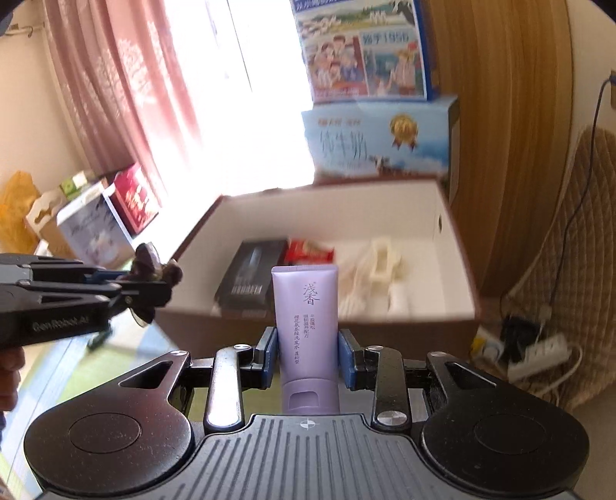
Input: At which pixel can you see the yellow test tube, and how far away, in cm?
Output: not in the image
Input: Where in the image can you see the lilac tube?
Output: 306,308
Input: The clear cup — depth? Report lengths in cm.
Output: not found
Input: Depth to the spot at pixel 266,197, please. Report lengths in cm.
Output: 44.2 centimeters
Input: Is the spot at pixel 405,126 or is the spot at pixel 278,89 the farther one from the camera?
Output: the spot at pixel 278,89
